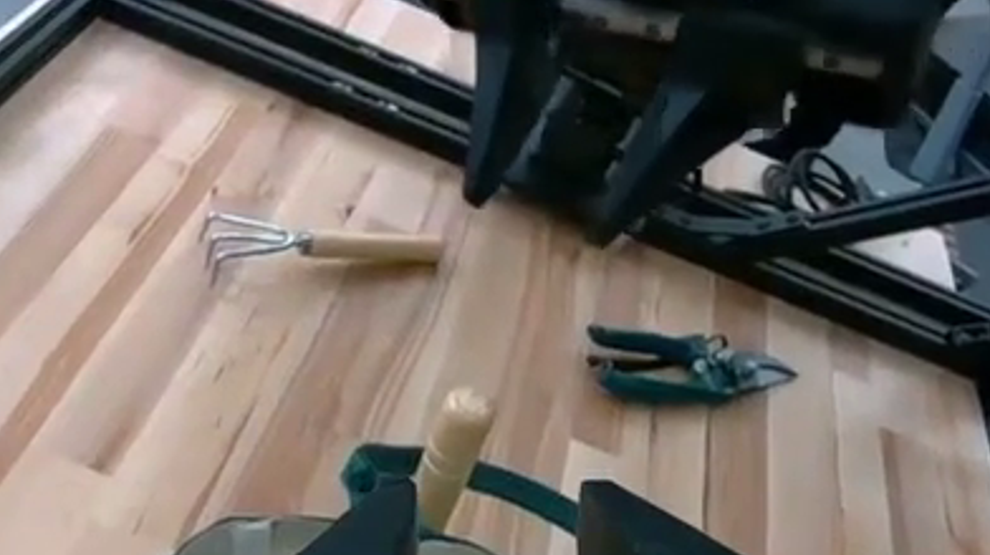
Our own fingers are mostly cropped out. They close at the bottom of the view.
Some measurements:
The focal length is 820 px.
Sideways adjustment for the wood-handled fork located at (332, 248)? Left by 0.069 m
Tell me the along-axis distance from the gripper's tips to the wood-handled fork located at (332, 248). 0.410 m
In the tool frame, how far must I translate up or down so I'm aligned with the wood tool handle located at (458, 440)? Down by 0.044 m
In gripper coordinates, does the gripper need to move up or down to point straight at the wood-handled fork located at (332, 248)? Down
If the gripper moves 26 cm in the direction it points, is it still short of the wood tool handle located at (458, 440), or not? No
